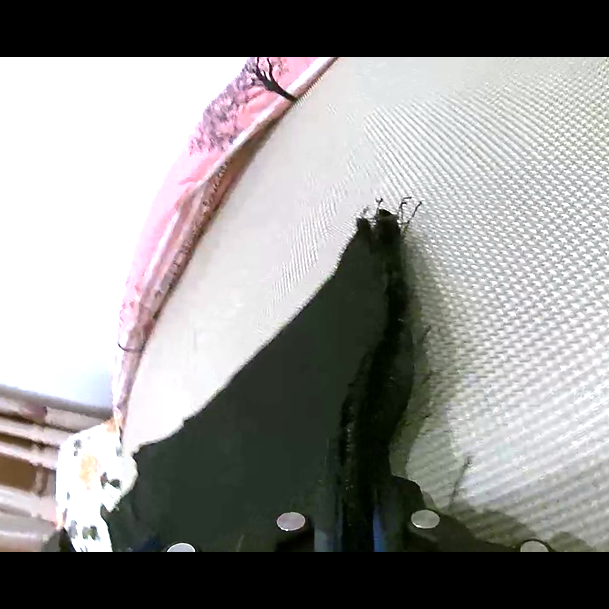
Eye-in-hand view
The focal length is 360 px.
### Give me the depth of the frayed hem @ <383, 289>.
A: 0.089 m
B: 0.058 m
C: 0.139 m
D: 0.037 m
C: 0.139 m

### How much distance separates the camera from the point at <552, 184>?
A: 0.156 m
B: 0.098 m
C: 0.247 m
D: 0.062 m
B: 0.098 m

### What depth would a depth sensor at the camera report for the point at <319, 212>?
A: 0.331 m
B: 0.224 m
B: 0.224 m

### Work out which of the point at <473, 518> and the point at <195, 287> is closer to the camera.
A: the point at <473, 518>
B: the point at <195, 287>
A: the point at <473, 518>

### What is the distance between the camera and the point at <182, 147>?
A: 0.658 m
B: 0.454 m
B: 0.454 m

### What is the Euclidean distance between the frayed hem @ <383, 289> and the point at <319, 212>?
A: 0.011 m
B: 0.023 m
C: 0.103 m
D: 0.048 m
C: 0.103 m

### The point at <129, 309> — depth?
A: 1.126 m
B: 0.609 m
B: 0.609 m

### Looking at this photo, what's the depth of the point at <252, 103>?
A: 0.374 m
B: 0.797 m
A: 0.374 m

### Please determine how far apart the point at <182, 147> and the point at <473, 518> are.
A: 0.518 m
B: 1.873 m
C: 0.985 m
A: 0.518 m

